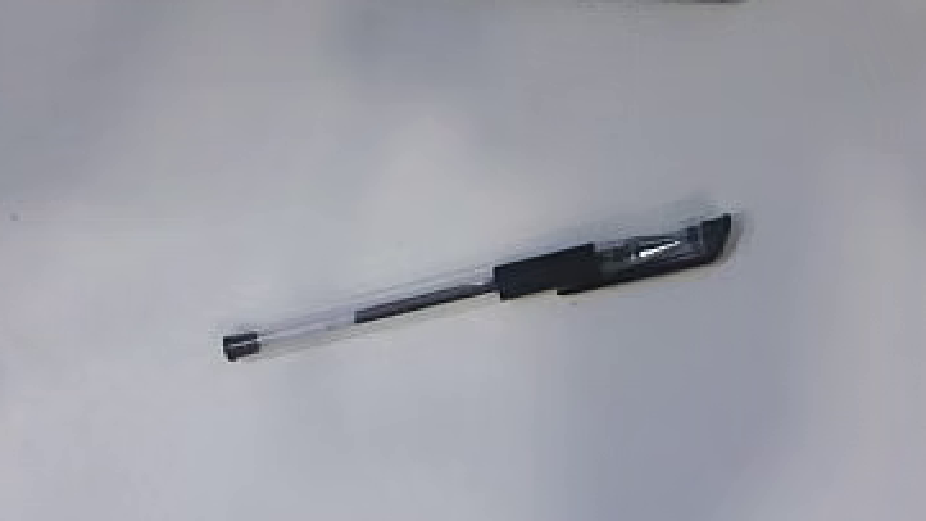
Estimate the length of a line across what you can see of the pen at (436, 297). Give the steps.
Actual span ≈ 14.9 cm
Edges: (224, 342), (727, 238)
Apparent span = √((727 - 224)² + (342 - 238)²) = 514 px
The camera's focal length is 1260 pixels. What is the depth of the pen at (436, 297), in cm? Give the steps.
Distance from the camera = focal length · actual span / apparent span = 1260 · 14.9 / 514 = 36.5 cm
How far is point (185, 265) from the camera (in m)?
0.379
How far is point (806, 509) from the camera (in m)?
0.350
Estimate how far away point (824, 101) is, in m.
0.352
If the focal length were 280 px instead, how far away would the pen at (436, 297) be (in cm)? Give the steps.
Distance from the camera = focal length · actual span / apparent span = 280 · 14.9 / 514 = 8.1 cm
